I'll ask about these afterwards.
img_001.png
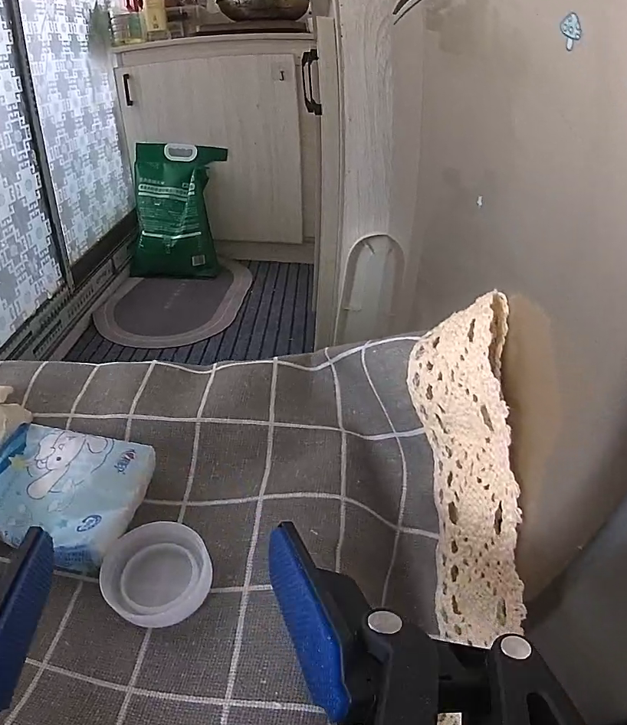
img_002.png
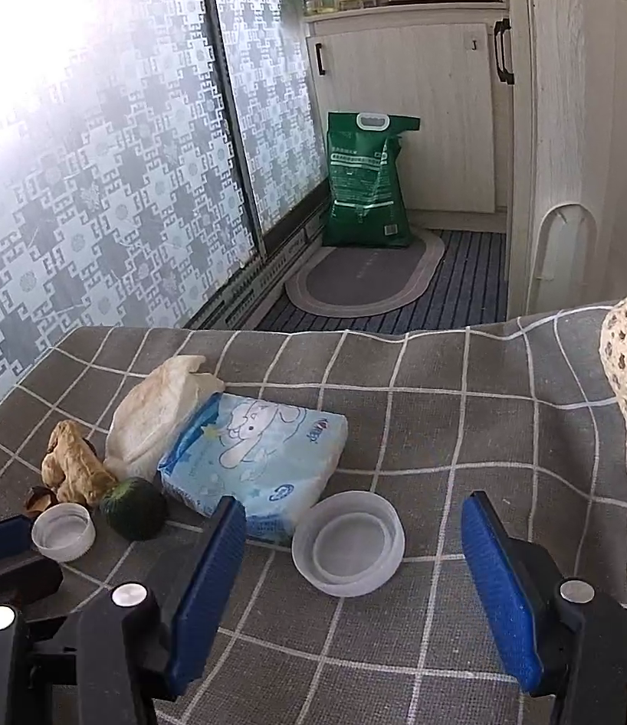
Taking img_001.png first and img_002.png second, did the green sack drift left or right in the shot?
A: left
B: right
B
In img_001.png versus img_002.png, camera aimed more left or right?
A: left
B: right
B
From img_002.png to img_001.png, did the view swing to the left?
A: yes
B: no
B
